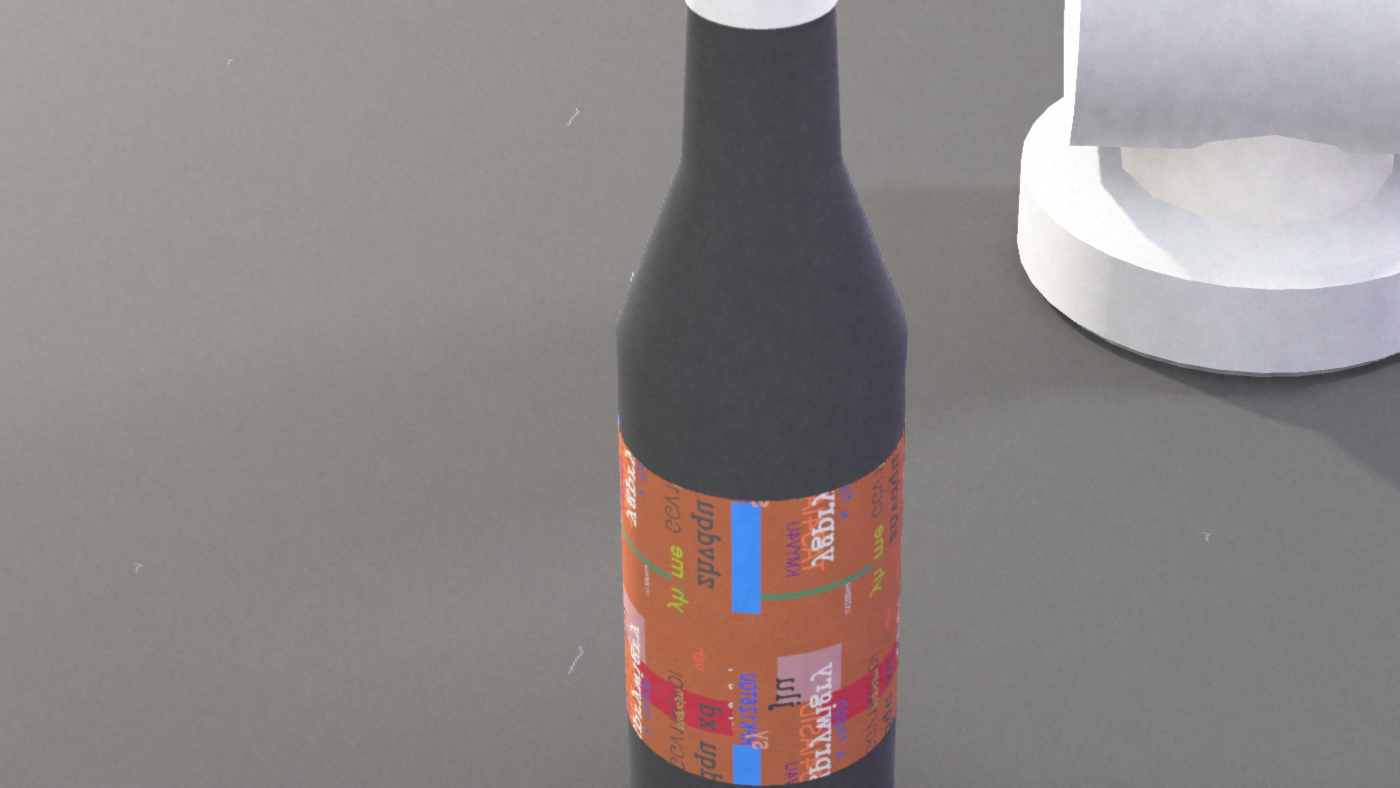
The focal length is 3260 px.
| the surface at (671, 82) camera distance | 104.7 cm |
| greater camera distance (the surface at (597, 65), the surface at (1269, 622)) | The surface at (597, 65) |
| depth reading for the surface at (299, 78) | 105.2 cm |
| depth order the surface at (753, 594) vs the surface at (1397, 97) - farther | The surface at (1397, 97) |
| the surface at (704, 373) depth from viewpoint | 64.6 cm |
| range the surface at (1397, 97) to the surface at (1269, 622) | 15.3 cm |
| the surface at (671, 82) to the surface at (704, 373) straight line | 41.2 cm |
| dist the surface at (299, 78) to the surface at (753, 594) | 43.0 cm |
